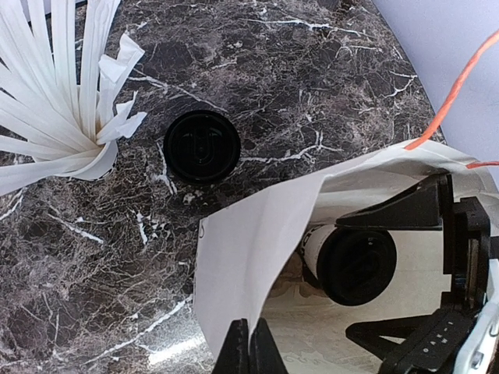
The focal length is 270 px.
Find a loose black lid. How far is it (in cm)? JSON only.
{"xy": [201, 147], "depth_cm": 31.8}
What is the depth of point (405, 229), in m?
0.129
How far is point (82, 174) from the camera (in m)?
0.236
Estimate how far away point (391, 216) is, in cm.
13.7
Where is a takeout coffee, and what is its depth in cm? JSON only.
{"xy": [355, 265], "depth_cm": 23.0}
